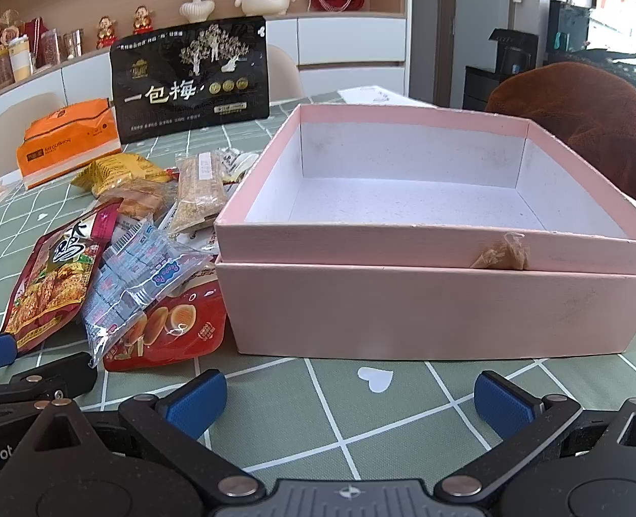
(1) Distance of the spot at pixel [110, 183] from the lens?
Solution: 313mm
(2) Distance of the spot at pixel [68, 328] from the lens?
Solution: 189mm
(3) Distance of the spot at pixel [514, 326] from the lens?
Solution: 142mm
